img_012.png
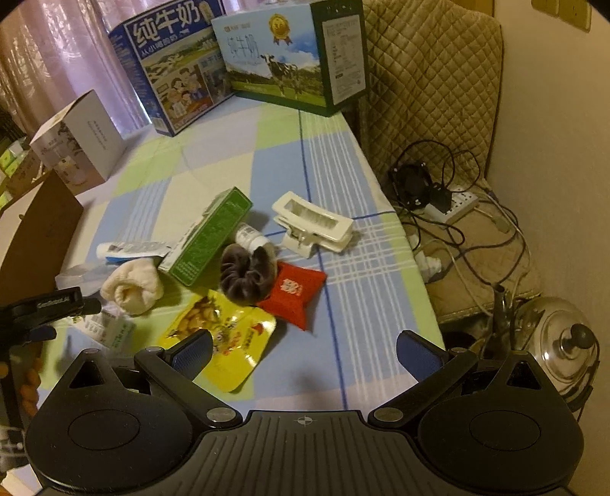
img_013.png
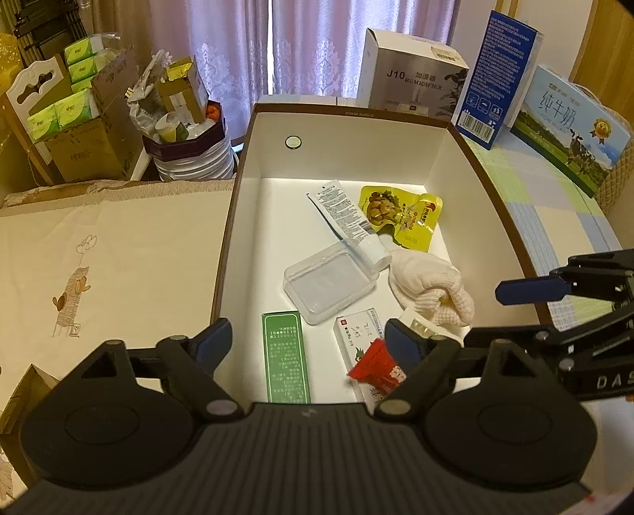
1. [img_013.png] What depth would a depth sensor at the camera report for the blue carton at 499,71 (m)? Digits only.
0.372
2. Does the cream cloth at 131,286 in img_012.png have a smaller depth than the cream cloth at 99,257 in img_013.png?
Yes.
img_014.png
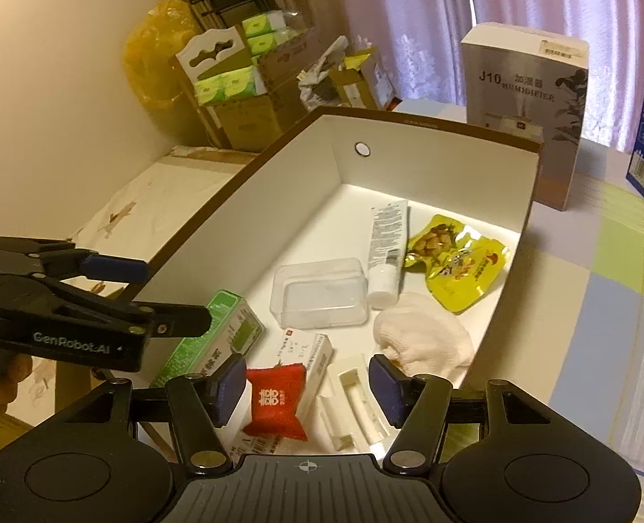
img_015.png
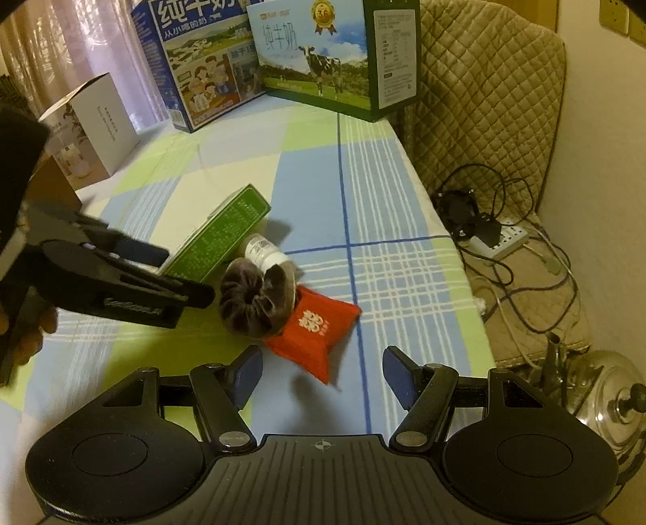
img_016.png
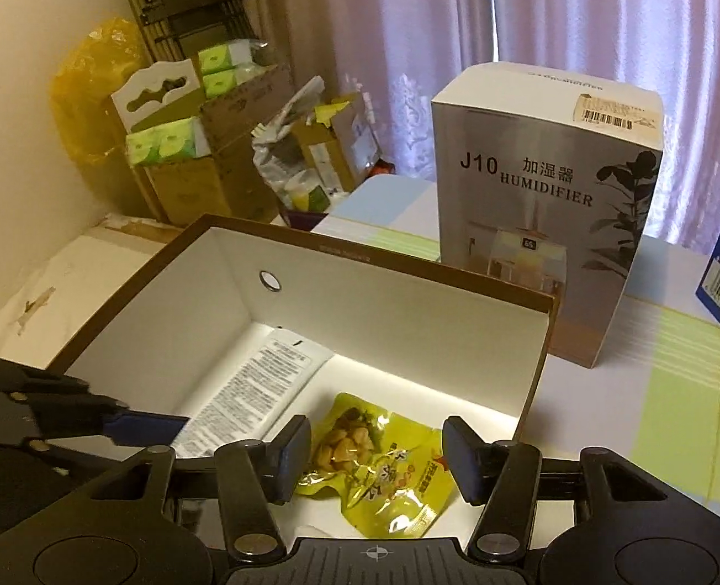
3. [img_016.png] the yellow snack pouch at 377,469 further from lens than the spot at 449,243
No.
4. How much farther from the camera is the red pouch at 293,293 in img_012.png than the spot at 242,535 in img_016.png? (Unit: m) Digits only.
0.187
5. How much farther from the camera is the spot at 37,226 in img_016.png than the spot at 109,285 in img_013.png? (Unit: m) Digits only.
0.517
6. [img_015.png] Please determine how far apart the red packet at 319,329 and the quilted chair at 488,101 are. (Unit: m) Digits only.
0.602
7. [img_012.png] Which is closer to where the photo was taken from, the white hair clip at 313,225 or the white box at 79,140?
white hair clip
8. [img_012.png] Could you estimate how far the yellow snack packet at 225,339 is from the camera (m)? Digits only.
0.245
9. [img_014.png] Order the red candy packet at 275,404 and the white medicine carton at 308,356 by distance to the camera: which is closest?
red candy packet
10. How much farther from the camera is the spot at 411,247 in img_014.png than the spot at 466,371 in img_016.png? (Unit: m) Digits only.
0.088
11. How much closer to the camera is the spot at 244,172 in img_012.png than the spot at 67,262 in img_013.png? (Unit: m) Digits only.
0.225
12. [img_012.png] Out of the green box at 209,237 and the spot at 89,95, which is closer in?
green box at 209,237
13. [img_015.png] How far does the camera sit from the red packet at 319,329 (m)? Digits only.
0.190
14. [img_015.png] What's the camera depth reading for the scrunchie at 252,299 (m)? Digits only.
0.207
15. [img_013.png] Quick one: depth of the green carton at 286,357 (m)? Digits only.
0.206
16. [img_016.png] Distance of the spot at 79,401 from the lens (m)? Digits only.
0.154
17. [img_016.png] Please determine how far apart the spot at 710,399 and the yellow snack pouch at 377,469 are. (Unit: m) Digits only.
0.261
